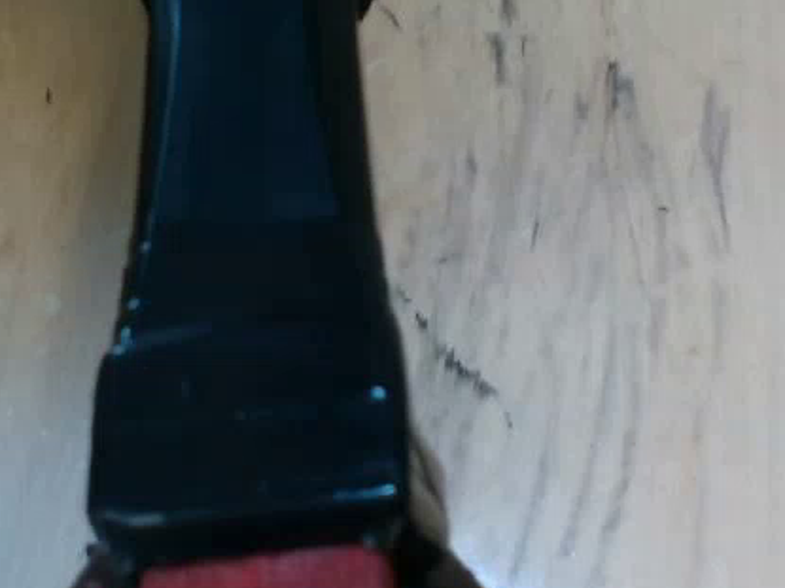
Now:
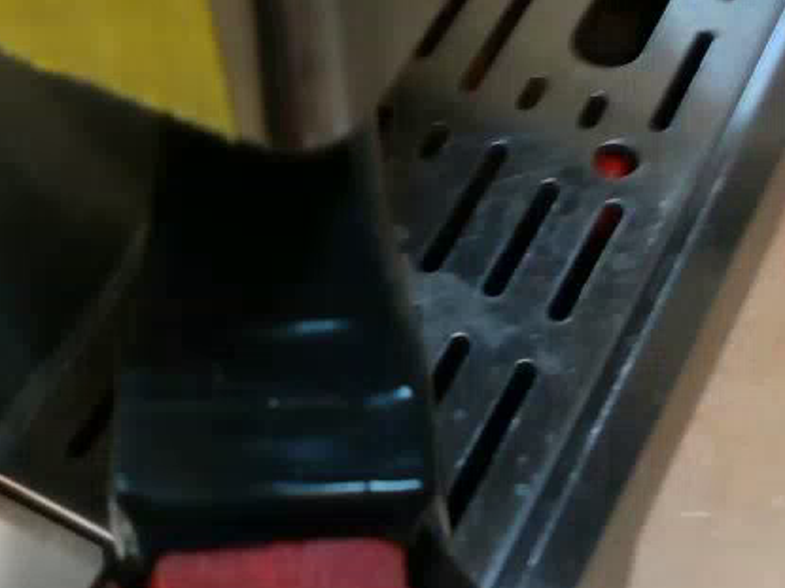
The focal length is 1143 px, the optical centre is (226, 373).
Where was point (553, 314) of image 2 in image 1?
out of view
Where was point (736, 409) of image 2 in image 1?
out of view
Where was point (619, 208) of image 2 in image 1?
out of view
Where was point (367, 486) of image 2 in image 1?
moved
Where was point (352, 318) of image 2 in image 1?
moved
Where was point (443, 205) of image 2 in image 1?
out of view
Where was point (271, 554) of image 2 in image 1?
moved
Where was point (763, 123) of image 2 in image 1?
out of view
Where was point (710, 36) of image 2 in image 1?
out of view
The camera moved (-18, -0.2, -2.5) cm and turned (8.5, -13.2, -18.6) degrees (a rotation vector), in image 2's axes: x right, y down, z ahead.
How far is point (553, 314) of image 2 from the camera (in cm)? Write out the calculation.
In image 1: out of view, so can't triangulate
Estimated depth ≈ 25.9 cm
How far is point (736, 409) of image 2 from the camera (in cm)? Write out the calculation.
In image 1: out of view, so can't triangulate
Estimated depth ≈ 30.1 cm
